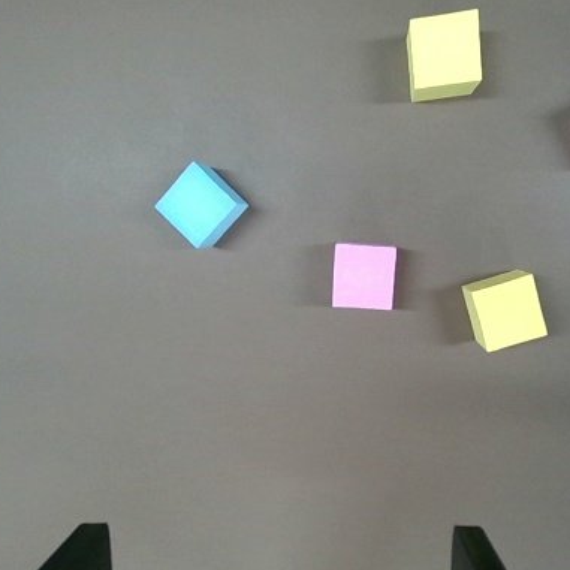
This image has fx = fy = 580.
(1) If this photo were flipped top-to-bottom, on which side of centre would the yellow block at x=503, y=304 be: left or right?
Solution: right
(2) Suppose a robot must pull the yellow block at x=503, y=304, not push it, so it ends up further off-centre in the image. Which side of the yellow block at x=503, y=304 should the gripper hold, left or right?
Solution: right
